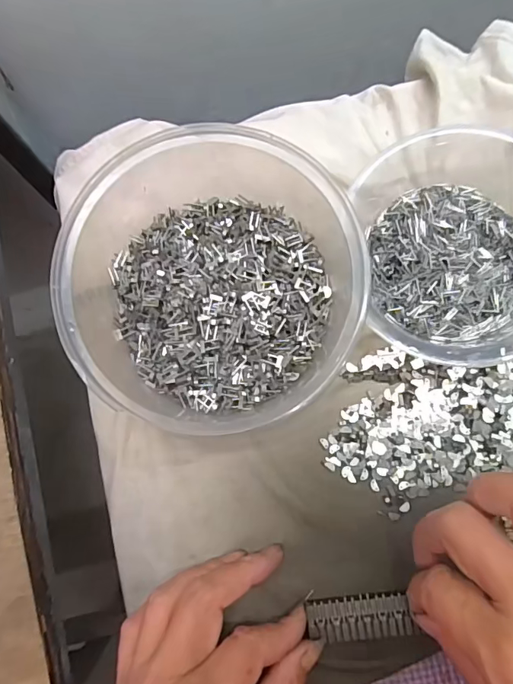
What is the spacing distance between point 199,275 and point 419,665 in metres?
0.23

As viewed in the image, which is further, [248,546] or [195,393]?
[248,546]

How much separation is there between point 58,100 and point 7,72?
0.04 meters

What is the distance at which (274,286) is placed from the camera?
8.98 inches

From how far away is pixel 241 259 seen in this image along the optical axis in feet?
0.75

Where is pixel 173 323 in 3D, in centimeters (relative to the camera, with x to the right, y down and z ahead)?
(-4.0, -0.9, 22.6)

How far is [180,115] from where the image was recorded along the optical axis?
45.0cm

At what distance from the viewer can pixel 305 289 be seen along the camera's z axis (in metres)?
0.23

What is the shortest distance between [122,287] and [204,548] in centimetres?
14.7

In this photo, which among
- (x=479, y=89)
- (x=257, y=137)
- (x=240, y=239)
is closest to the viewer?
(x=257, y=137)

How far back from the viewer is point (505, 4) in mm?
452

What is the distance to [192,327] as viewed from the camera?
8.76 inches

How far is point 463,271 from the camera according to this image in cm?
25.6

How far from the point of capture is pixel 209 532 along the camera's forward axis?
25.6 centimetres

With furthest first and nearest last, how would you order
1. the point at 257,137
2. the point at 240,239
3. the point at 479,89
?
the point at 479,89, the point at 240,239, the point at 257,137

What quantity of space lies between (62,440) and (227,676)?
7.53 inches

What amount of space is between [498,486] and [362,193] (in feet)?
0.59

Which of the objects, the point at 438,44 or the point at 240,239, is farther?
the point at 438,44

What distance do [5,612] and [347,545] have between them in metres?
0.17

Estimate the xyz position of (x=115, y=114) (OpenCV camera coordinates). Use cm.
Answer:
(-12.5, -20.0, 41.4)

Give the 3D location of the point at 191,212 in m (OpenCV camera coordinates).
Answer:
(-0.035, -0.070, 0.254)

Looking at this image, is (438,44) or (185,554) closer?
(185,554)

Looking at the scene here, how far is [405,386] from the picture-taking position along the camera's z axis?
0.853ft
